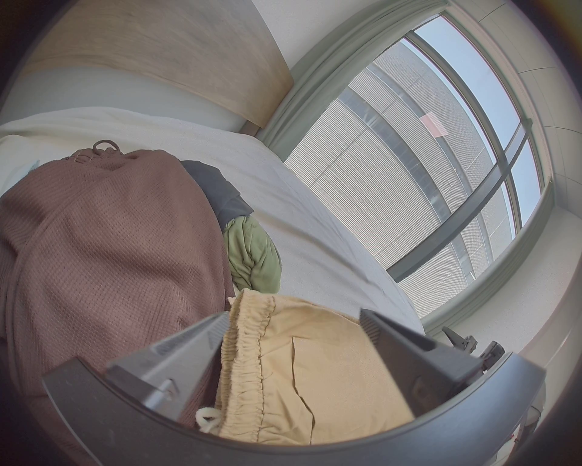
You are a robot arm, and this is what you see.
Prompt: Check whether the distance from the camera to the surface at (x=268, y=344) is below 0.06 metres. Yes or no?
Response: No.

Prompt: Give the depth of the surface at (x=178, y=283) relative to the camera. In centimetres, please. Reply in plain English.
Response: From the lens, the surface at (x=178, y=283) is about 11.1 centimetres away.

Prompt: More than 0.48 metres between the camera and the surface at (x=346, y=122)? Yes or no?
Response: Yes.

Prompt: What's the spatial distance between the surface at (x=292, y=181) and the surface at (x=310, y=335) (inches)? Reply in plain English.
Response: A string stretched from the surface at (x=292, y=181) to the surface at (x=310, y=335) would measure 30.7 inches.

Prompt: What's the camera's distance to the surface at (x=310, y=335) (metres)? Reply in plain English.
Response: Measured from the camera, the surface at (x=310, y=335) is 0.182 metres away.

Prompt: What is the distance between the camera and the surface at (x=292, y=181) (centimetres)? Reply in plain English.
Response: From the viewpoint of this photo, the surface at (x=292, y=181) is 83.9 centimetres away.

